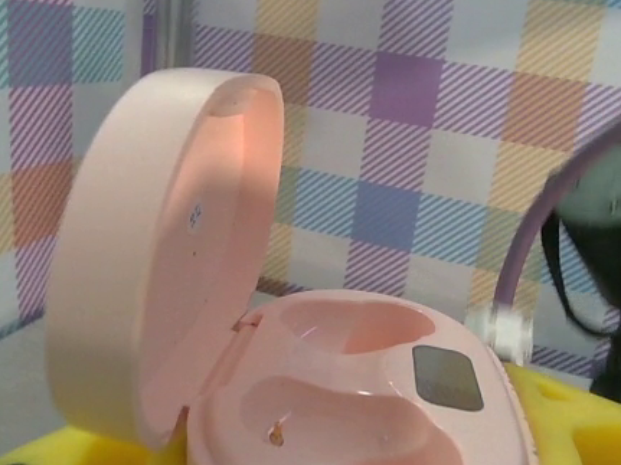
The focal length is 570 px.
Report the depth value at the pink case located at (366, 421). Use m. The depth is 0.069 metres.
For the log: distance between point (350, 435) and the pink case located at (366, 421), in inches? roughly 0.1 inches
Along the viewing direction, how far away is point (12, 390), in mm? It's 552 millimetres away.
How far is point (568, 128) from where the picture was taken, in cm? About 66.8 centimetres.
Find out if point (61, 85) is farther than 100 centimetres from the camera Nope.
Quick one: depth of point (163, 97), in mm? That's 62 millimetres.
